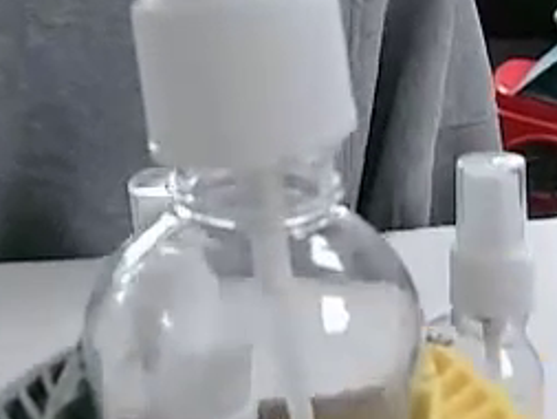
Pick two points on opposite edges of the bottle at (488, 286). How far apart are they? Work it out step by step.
Real span: about 2.2 cm
Opposite edges: (450, 290), (533, 283)
Span in pixels = sqrt((533 - 450)^2 + (290 - 283)^2) = 83 px
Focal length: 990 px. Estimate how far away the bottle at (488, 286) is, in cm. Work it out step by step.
Depth = focal length * real span / span in pixels = 990 * 2.2 / 83 = 26.2 cm
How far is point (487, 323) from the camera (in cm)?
27.4
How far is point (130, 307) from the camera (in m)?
0.114
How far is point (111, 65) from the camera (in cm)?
46.0
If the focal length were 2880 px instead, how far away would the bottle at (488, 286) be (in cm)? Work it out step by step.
Depth = focal length * real span / span in pixels = 2880 * 2.2 / 83 = 76.3 cm
